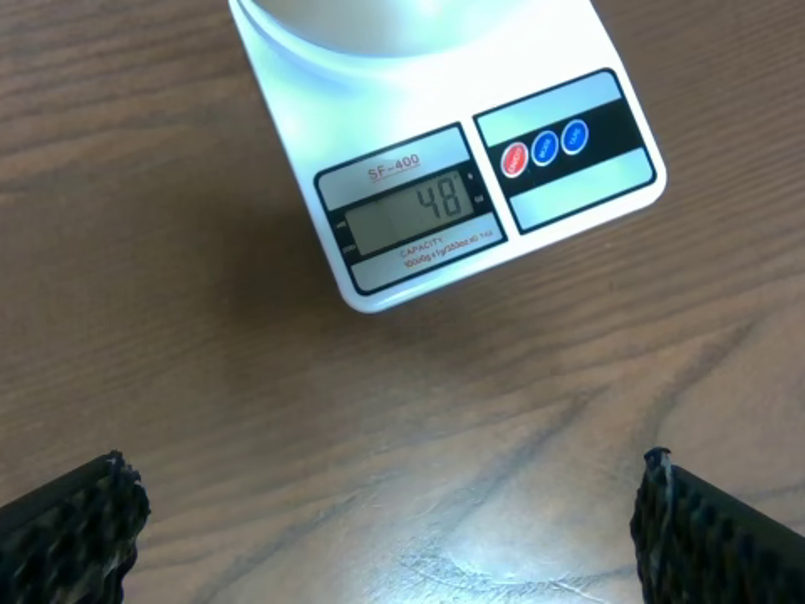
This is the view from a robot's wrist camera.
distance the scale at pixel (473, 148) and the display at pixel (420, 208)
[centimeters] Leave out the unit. 3.6
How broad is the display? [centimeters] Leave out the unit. 2.0
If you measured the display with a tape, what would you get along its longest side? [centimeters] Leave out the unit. 5.0
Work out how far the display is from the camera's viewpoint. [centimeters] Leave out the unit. 22.7
